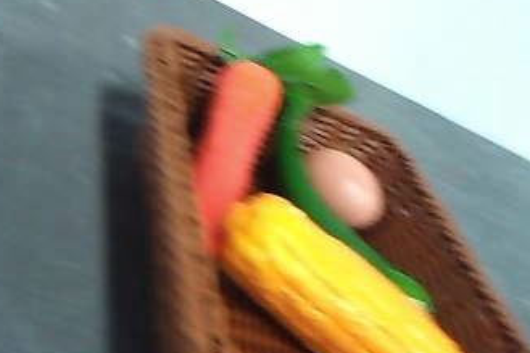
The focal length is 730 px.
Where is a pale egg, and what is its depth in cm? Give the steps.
Location: (347, 186)
Edges: (313, 151), (380, 219)
Size in pixels = √((380 − 313)² + (219 − 151)²) = 95 px
Real size ≈ 5.8 cm
Depth = focal length × real size ÷ size in pixels = 730 × 5.8 ÷ 95 = 44.6 cm
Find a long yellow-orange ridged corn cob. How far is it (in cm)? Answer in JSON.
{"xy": [347, 300], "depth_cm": 31.4}
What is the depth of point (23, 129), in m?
0.378
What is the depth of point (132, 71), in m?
0.505
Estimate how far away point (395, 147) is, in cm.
47.9
